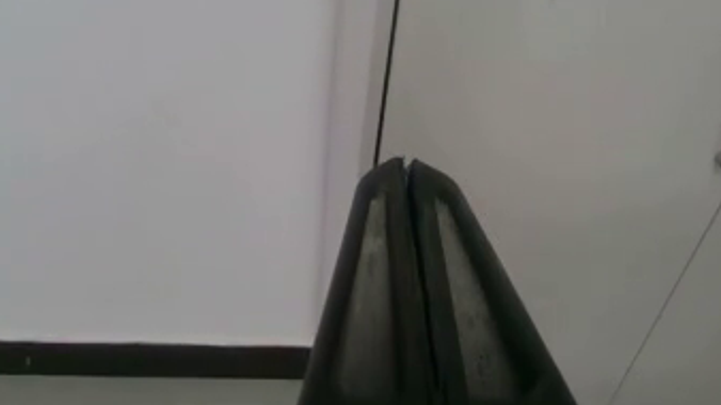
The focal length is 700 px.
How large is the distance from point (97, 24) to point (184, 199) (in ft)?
0.585

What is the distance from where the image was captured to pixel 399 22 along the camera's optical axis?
1.009ft

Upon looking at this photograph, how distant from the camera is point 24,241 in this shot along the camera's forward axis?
0.670 metres

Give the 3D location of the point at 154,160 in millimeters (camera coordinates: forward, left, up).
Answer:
(623, 184, 38)

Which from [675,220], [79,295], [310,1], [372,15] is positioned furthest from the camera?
[79,295]

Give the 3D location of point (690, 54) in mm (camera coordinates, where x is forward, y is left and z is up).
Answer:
(335, -157, 71)

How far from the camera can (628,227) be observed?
406 millimetres

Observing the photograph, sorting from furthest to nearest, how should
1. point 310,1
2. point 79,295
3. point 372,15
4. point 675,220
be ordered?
point 79,295, point 310,1, point 675,220, point 372,15

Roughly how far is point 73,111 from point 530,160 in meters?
0.401

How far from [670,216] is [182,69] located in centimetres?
38.2

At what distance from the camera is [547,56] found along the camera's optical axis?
0.327m

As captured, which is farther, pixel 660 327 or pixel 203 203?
pixel 203 203

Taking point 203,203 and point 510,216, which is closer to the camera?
point 510,216

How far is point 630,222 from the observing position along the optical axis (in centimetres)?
40.4

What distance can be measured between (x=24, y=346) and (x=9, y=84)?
322 millimetres

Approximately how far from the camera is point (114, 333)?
76.0 centimetres

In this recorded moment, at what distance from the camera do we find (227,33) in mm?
553

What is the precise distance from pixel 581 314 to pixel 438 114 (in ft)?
0.632

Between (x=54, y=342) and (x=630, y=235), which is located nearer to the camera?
(x=630, y=235)

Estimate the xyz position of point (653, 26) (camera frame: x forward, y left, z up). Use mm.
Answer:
(323, -134, 81)

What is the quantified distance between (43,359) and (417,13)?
644mm

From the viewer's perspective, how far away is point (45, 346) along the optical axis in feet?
2.473

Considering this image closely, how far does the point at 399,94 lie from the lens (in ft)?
1.085
